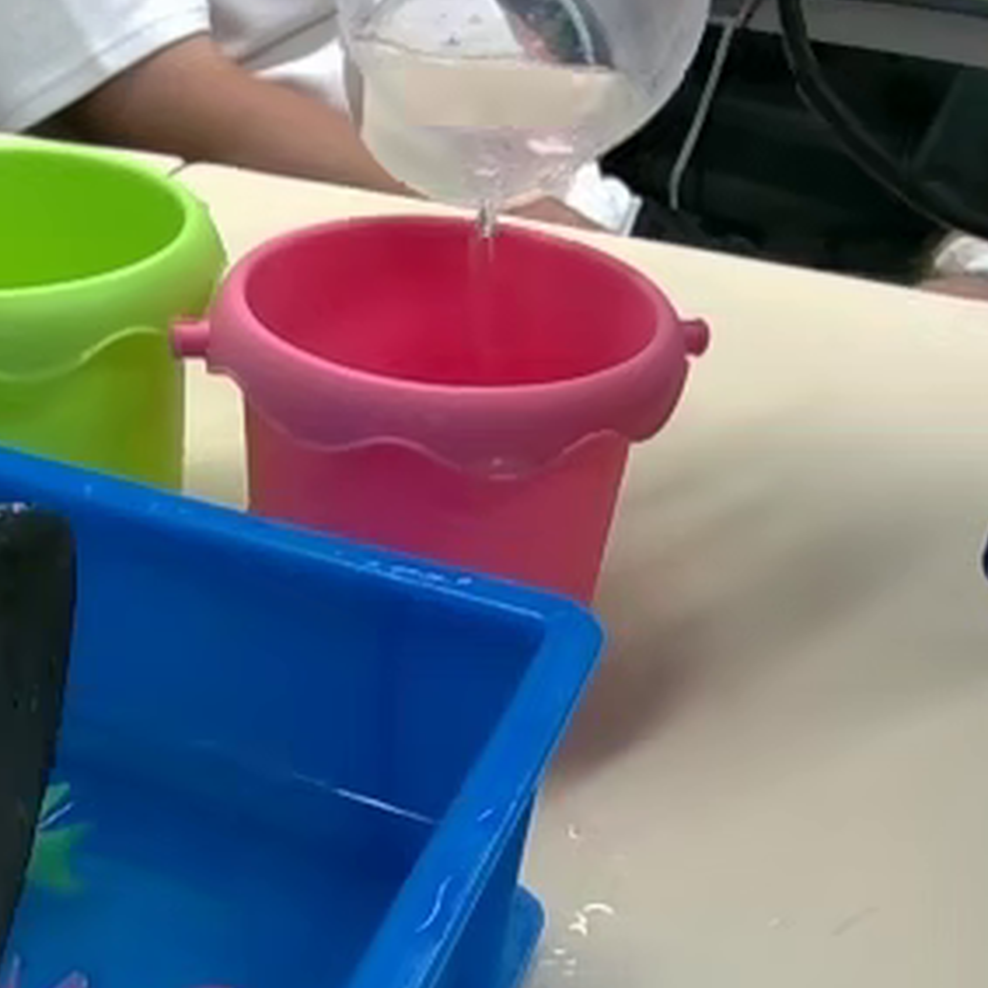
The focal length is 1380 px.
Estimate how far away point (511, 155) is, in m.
0.331
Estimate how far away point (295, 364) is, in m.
0.296
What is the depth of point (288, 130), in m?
0.827
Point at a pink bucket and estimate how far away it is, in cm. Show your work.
Position in the image: (441, 417)
Edge pixels: (203, 321), (649, 439)
Apparent size = sqrt((649 - 203)^2 + (439 - 321)^2) = 461 px
Real size ≈ 10.6 cm
Depth = focal length * real size / apparent size = 1380 * 10.6 / 461 = 31.7 cm
